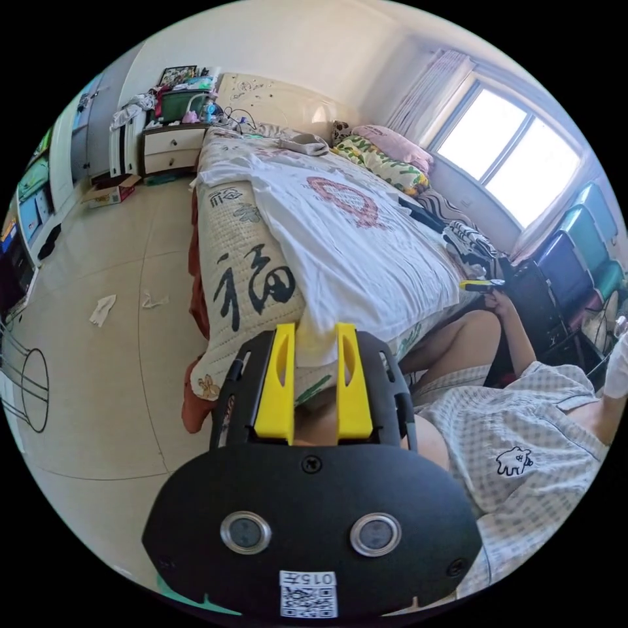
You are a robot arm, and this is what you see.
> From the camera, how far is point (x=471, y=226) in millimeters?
1035
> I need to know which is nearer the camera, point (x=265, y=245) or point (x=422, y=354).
point (x=265, y=245)
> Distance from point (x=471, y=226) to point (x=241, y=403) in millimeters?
1773
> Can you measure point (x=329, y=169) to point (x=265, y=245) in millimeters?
725
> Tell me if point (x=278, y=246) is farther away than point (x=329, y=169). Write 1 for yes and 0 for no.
0
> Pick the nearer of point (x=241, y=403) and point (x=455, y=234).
point (x=241, y=403)
